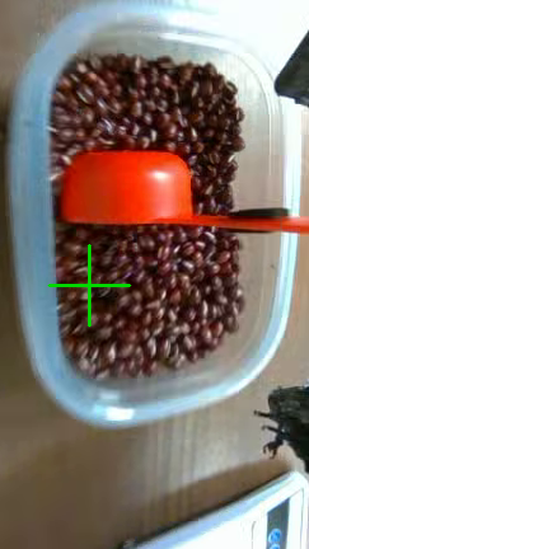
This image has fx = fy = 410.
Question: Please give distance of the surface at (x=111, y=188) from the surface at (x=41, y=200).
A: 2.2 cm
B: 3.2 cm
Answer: B

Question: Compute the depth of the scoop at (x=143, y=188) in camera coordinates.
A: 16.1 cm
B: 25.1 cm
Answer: A

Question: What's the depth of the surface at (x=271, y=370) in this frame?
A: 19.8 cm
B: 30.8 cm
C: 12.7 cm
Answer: B

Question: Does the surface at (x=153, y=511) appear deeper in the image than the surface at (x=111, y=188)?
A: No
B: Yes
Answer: B

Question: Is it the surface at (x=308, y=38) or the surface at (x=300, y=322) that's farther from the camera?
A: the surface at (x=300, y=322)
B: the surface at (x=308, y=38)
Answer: A

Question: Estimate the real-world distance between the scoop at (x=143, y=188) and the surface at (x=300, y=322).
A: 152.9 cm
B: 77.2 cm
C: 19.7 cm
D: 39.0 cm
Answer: C

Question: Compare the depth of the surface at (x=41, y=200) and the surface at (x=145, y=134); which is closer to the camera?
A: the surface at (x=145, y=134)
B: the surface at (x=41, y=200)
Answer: B

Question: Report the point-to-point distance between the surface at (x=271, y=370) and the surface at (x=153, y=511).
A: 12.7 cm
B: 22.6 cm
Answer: A

